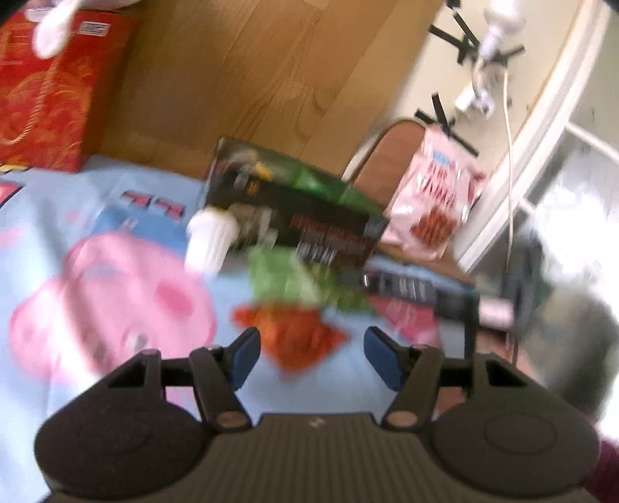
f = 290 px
the wooden board at [252, 73] distance from viewpoint: 13.0 in
depth order the pale green packet at [282, 277] vs the dark open-topped box at [309, 228] - farther: the dark open-topped box
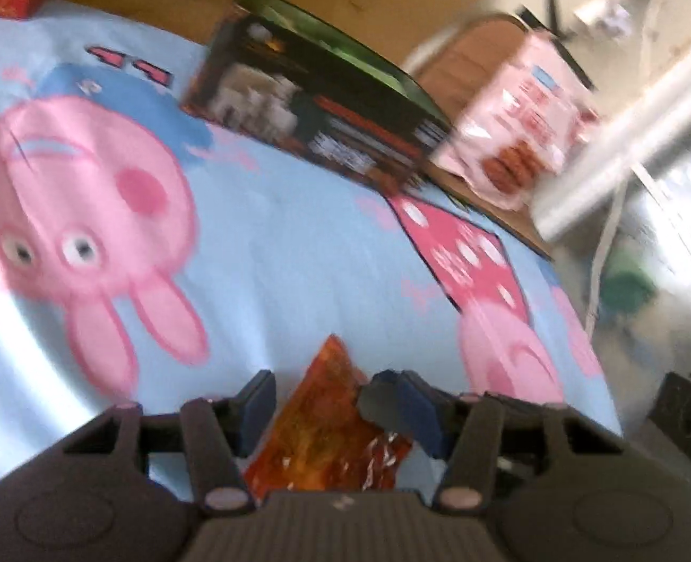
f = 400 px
the surface at [200, 88] distance from viewpoint: 8.8 in
depth order the bedsheet at [281, 263] vs the surface at [125, 198] - farther: the bedsheet at [281, 263]
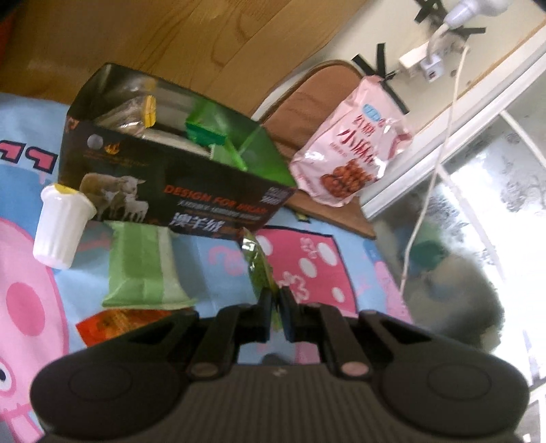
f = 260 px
the surface at [157, 165] distance from viewpoint: 5.9 in
depth order the light green packet at [143, 269] vs the black open box at [170, 190] - farther: the black open box
